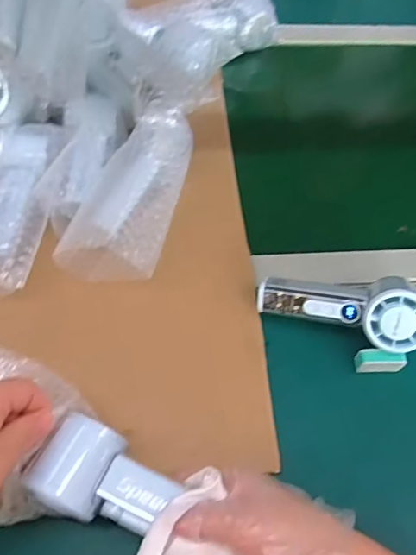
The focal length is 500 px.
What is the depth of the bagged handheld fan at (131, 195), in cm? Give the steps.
Opposite edges: (177, 112), (94, 280)
True size ≈ 18.5 cm
Apparent size = √((177 − 94)² + (280 − 112)²) = 187 px
Distance from the camera = focal length × true size / apparent size = 500 × 18.5 / 187 = 49.5 cm
